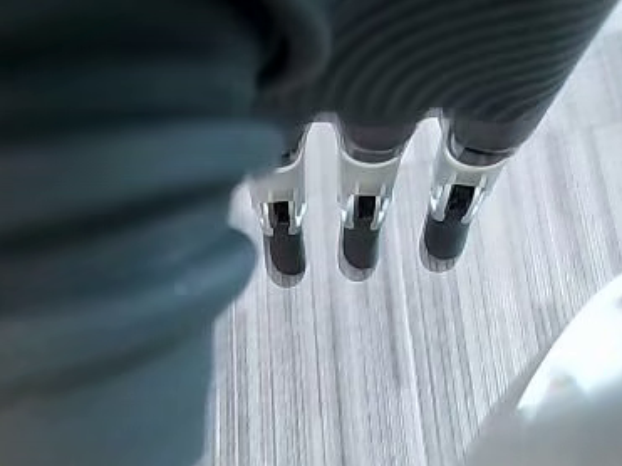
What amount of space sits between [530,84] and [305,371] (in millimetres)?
539

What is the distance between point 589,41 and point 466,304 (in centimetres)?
51.1

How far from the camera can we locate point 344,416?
0.541 metres

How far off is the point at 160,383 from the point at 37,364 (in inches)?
0.88

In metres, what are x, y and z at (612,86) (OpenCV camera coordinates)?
(0.343, -0.164, 0.597)

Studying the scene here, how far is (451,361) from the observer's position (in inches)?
20.86

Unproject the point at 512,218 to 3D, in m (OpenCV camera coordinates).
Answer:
(0.228, -0.015, 0.573)

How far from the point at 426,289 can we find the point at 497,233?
0.100 m

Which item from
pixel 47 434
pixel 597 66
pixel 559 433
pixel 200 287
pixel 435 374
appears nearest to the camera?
pixel 200 287

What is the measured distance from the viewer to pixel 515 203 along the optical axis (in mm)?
579

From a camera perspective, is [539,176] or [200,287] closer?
[200,287]

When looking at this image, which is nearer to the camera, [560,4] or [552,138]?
[560,4]

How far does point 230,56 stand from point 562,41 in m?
0.041

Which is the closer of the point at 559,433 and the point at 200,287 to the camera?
the point at 200,287

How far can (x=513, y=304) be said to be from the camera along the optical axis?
53.4cm

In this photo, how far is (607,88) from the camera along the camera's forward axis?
1.960 feet

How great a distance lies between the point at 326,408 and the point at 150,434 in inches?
19.43

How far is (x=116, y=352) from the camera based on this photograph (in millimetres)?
56

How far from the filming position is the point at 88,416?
8.0 cm

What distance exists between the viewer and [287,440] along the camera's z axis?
0.551 m

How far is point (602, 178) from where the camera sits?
1.833ft

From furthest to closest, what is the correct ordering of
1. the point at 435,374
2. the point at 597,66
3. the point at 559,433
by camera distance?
1. the point at 597,66
2. the point at 435,374
3. the point at 559,433

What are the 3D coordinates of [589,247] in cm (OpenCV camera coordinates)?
(29.7, 1.6, 53.4)
